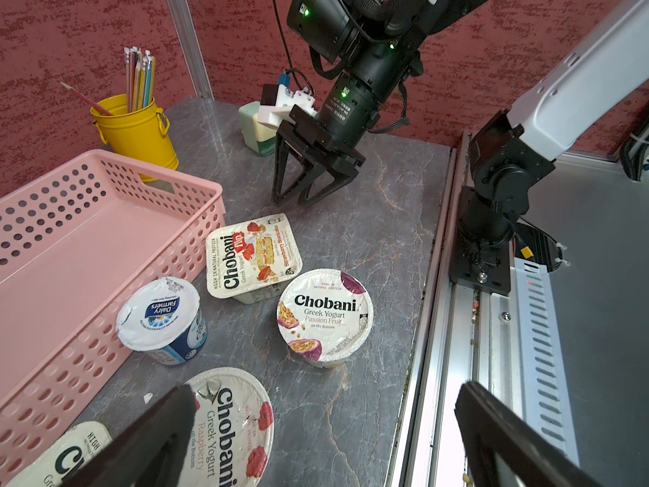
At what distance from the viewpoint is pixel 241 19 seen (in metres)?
0.65

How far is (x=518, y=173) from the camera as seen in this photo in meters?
0.29

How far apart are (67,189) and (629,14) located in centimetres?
65.7

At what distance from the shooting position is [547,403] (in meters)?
0.27

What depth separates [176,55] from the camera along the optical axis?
725 mm

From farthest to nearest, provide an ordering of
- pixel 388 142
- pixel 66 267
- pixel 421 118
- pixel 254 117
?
pixel 421 118
pixel 388 142
pixel 254 117
pixel 66 267

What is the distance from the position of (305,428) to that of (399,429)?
0.09 meters

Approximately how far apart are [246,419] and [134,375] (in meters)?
0.16

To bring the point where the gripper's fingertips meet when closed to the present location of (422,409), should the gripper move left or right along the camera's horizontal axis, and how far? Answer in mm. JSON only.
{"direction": "right", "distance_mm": 95}

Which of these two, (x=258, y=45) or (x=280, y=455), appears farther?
(x=258, y=45)

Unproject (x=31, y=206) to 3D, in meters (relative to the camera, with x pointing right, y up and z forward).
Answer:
(-0.405, 0.048, 0.378)

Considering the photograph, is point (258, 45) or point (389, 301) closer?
point (389, 301)

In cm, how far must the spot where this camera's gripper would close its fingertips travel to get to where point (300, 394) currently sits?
20.4

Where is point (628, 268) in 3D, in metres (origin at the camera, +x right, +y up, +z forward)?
(0.414, -0.032, 0.369)

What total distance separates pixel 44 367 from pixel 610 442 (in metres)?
0.50

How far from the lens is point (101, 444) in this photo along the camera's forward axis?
0.21 meters

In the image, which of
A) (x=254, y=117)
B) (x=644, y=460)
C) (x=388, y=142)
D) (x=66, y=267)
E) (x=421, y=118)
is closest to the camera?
(x=644, y=460)

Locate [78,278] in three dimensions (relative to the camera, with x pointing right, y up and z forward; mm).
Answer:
(-330, -44, 367)

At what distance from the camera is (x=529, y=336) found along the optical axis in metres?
0.31

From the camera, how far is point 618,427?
0.25 m

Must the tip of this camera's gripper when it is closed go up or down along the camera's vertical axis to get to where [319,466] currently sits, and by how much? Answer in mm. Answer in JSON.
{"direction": "down", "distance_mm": 131}

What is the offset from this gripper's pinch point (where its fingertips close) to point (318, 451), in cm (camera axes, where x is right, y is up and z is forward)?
(-0.6, -12.4, 15.0)

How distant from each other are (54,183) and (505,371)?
62.9 centimetres

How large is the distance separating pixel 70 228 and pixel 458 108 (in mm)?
753

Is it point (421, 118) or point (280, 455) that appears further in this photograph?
point (421, 118)

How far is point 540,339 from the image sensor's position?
0.31 m

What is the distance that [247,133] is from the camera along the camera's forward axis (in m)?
0.55
